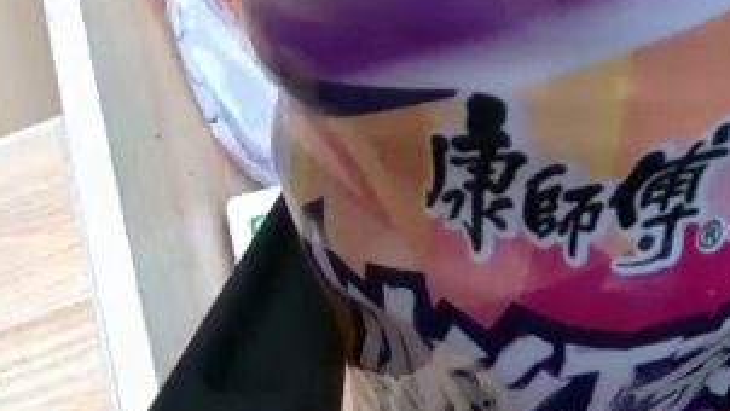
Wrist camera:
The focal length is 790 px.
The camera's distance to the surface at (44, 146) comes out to 384 mm.
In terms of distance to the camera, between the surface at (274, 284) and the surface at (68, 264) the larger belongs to the surface at (68, 264).
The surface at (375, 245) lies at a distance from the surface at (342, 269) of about 8 mm.
